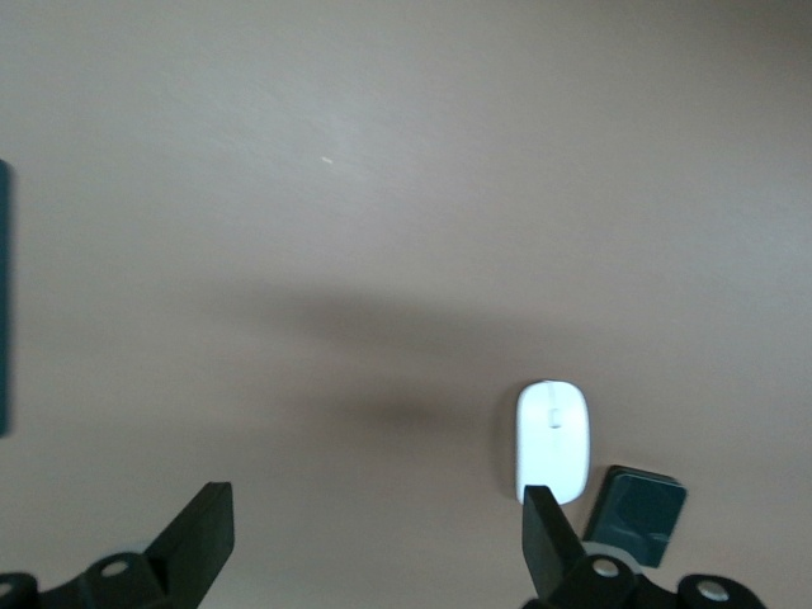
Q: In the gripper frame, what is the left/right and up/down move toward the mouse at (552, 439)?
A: right 5.0 in, then down 2.5 in
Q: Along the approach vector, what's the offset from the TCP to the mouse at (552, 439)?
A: 9.1 in
